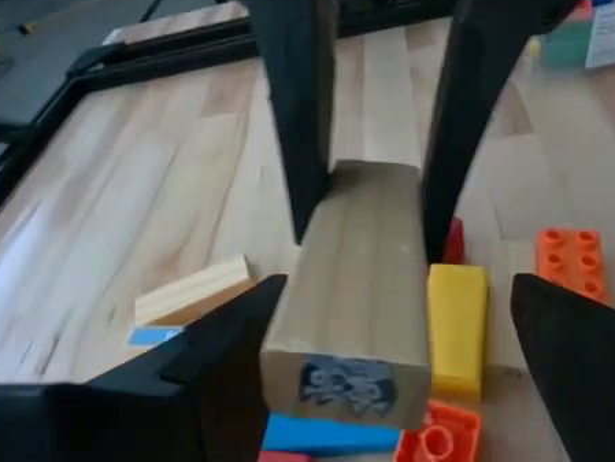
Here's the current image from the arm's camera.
> Nudge the yellow block at (456,281) a little rightward in the picture: are the blue block at (314,436) and the yellow block at (456,281) then further apart or closer together?
[1] further apart [2] closer together
1
> Which half of the photo could be discarded by mistake without losing the yellow block at (456,281), right or left?
[1] right [2] left
2
> With scissors working up from the picture's bottom, which of the blue block at (314,436) or the yellow block at (456,281) do they reach first?
[1] the yellow block [2] the blue block
2
